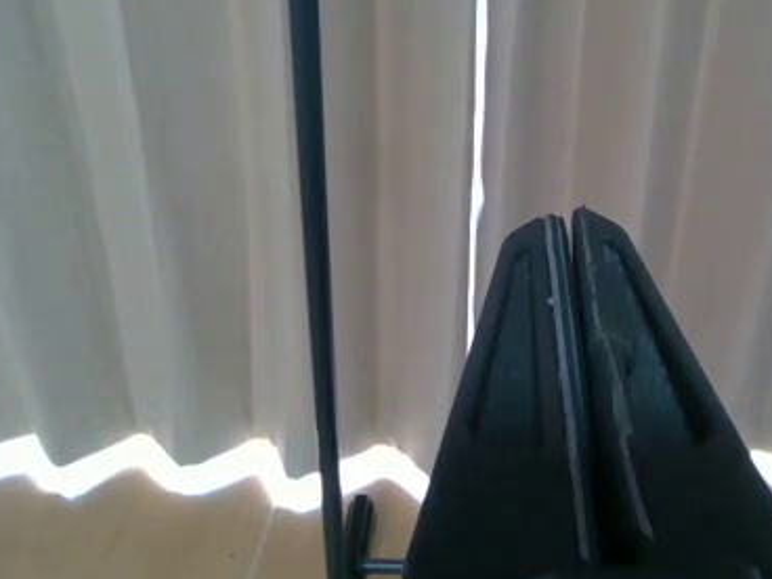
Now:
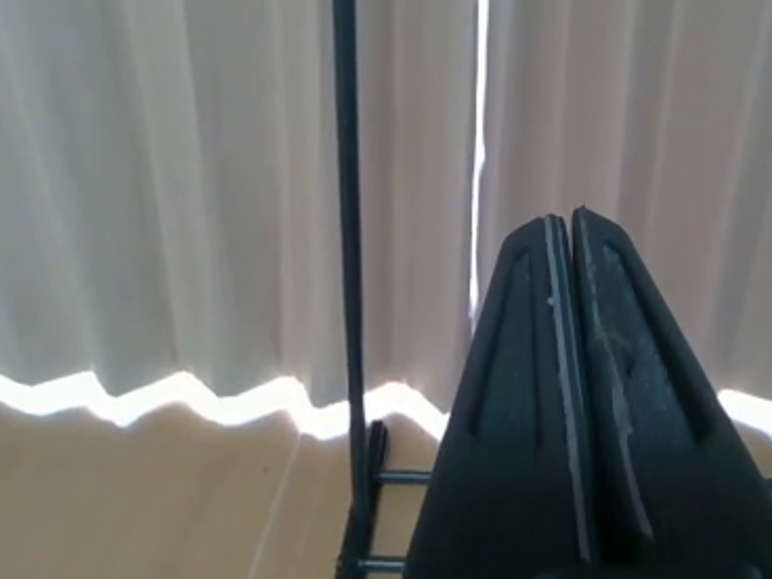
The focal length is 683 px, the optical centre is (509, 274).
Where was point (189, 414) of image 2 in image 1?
[148, 483]
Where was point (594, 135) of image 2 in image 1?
[611, 171]
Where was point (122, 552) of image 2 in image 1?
out of view
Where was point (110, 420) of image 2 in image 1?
[55, 492]
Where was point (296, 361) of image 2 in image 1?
[269, 422]
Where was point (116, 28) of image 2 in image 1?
[50, 47]
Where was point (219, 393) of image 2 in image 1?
[180, 460]
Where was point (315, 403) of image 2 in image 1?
[290, 473]
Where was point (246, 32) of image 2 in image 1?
[202, 52]
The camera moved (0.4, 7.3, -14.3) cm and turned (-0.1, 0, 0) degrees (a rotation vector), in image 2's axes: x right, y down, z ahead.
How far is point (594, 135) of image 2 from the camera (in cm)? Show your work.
Match in image 1: (611, 171)
Lens distortion: small
Corrected for the turn = (611, 171) rotated by (0.1, 0, 0) degrees = (611, 170)
Shift in y = 170 − 135 = 35 px
Pixels from centre = 170 − 274 = -104 px
Depth = (focal length × move down − pixels from centre × move ahead) ÷ shift = (683 × 7.3 − (-104) × (-14.3)) ÷ 35 = (4985.9 − 1487.2) ÷ 35 = 3498.7 ÷ 35 = 100.0 cm
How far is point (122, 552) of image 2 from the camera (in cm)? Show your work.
Match in image 1: out of view, so can't triangulate
Depth ≈ 88.7 cm
